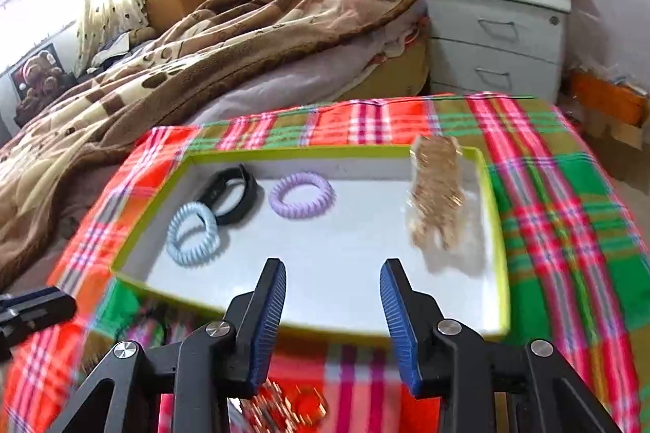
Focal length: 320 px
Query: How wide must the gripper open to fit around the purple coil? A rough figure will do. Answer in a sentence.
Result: The real-world width of the purple coil is close to 5 cm.
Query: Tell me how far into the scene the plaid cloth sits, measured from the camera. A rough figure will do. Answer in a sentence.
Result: The plaid cloth is at a depth of 16 cm.
